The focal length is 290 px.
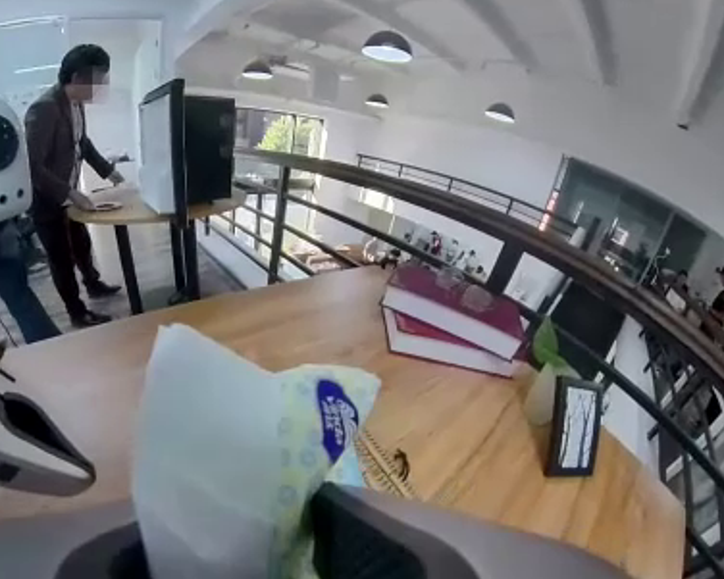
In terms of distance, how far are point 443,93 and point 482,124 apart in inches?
37.39

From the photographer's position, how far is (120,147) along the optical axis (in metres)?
3.076

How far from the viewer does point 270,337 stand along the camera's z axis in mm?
490

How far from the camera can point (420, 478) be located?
327 millimetres

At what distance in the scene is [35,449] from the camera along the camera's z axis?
8.9cm

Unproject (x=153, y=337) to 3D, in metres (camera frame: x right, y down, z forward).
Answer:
(-0.351, 0.073, 0.404)

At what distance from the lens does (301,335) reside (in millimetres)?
517

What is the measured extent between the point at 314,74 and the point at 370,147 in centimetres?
191.4

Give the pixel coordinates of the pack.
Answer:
[232,470]

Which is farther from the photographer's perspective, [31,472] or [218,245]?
[218,245]

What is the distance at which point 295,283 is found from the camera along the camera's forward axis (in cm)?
68.9

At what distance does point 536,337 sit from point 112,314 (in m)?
2.090

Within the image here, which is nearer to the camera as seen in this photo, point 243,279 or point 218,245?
point 243,279

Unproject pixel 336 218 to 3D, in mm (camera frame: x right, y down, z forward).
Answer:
(-115, -339, 1393)

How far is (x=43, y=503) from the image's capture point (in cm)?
13.0

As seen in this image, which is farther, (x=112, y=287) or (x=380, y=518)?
(x=112, y=287)

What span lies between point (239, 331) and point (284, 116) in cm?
606.2

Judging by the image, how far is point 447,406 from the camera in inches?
17.95
